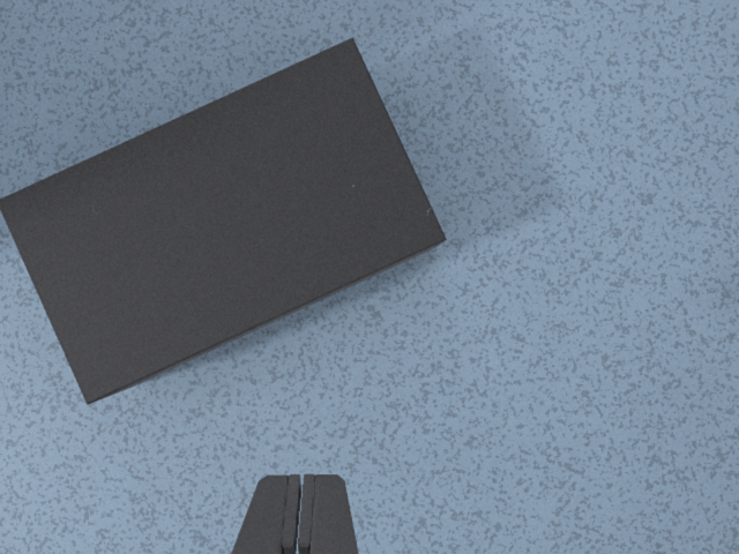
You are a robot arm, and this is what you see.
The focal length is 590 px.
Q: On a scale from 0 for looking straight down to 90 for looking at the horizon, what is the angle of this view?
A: 1°
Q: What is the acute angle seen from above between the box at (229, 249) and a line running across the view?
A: 25°
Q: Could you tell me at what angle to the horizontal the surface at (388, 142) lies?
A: 0°
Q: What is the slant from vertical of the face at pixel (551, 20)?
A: 90°
